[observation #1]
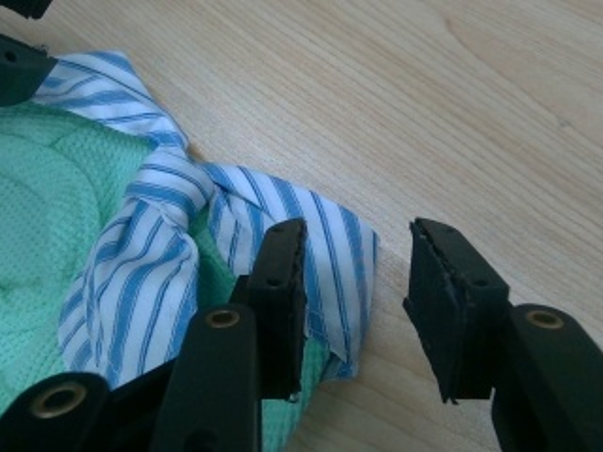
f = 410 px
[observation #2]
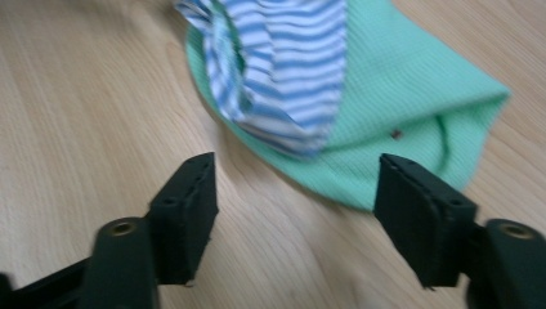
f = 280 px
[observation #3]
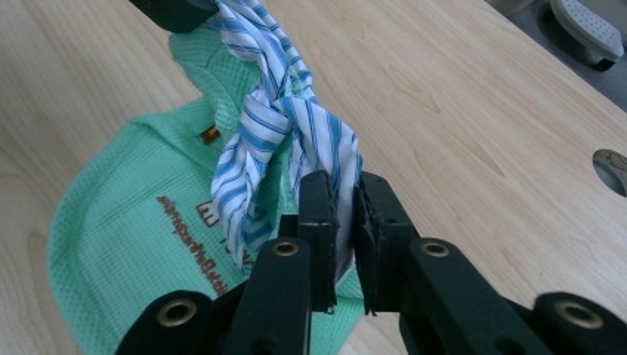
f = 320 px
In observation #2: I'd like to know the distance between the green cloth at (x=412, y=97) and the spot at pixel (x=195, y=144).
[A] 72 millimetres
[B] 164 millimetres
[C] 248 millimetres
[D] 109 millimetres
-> [D]
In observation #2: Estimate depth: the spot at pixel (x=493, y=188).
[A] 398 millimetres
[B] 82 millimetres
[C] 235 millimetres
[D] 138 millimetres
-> [D]
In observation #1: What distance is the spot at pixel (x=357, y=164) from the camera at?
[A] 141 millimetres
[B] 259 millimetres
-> [A]
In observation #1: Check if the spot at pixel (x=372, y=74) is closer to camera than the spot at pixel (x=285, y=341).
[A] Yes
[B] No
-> [B]
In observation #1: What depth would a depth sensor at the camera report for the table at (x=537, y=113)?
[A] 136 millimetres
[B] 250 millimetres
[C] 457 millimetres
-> [A]
